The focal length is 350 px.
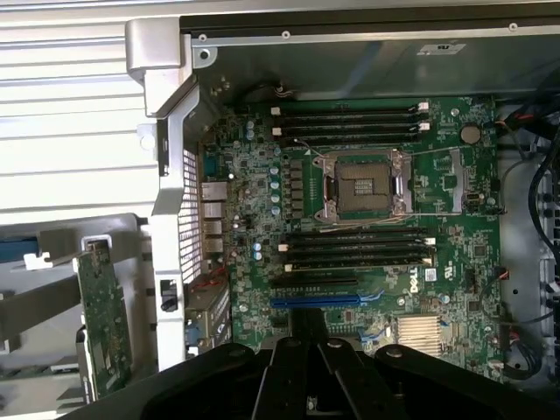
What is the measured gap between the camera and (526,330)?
1.184 ft

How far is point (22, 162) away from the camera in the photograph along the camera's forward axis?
0.377m

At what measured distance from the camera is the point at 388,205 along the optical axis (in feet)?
1.155

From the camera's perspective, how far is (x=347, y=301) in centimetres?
35.3

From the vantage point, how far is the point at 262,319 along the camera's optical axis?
0.359 metres

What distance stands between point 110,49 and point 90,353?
310 mm

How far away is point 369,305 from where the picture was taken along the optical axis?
1.173ft

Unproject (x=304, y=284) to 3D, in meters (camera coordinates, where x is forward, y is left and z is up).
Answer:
(0.353, -0.026, -0.073)

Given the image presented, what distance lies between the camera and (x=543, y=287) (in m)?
0.367

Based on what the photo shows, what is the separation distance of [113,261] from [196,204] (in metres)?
0.109

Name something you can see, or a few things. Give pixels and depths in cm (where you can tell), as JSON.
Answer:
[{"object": "motherboard", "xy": [437, 262], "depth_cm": 35.6}, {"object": "perforated case wall", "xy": [188, 220]}, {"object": "gpu", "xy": [103, 324], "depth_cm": 31.8}]

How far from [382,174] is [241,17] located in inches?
8.27

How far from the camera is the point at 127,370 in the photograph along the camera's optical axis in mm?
354

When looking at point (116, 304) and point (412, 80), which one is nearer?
point (412, 80)

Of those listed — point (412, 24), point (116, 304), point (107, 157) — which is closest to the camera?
point (412, 24)

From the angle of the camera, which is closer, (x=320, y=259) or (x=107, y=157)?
(x=320, y=259)

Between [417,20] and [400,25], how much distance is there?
11 mm

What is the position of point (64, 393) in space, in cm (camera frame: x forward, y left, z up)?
(35.7, 22.5, -18.8)
